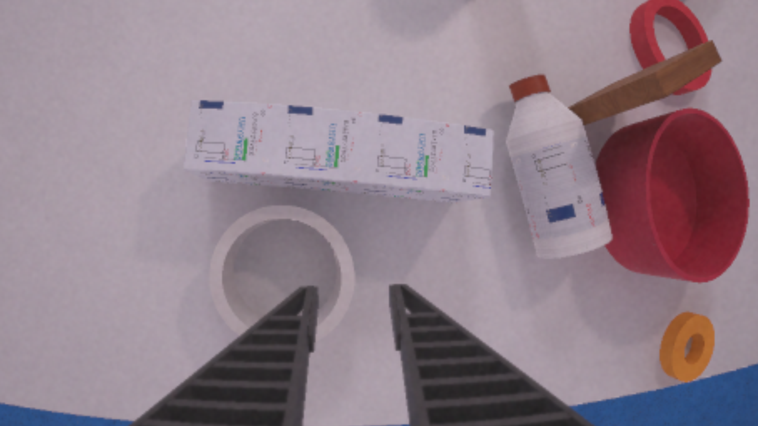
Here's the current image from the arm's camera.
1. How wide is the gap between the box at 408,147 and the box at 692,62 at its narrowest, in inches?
4
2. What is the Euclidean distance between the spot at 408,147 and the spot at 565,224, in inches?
5
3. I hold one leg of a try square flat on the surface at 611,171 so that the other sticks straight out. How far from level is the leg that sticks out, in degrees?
0
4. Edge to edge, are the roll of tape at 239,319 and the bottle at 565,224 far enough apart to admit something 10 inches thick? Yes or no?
no
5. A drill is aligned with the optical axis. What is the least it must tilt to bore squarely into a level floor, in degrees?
9
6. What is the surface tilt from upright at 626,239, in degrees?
0
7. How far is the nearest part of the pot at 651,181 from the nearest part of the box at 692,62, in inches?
1
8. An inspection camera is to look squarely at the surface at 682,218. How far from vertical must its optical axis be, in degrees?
0
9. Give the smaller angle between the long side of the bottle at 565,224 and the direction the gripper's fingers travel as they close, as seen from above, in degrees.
74
